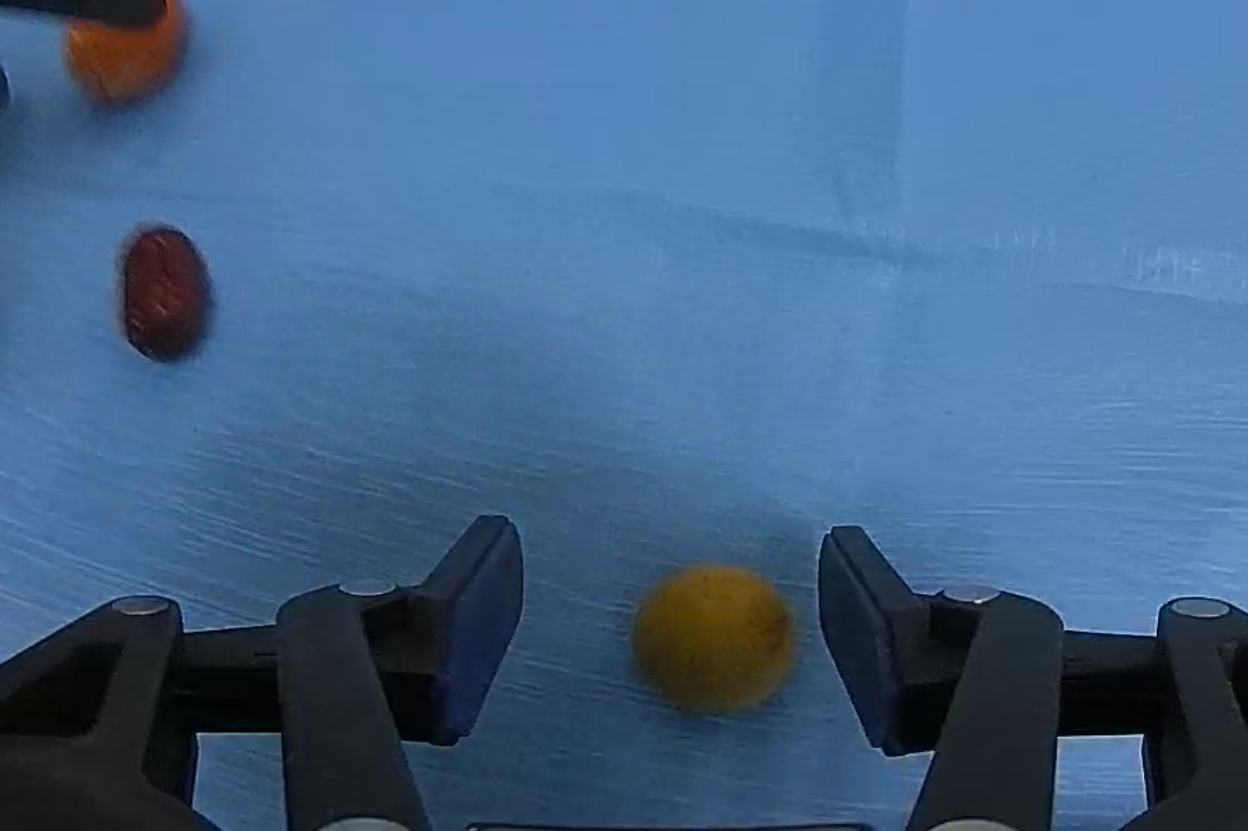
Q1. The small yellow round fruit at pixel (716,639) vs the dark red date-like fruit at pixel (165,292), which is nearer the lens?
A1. small yellow round fruit

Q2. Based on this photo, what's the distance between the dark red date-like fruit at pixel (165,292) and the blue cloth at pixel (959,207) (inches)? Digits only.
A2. 7.1

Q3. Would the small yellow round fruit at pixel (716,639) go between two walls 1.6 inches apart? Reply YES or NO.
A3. YES

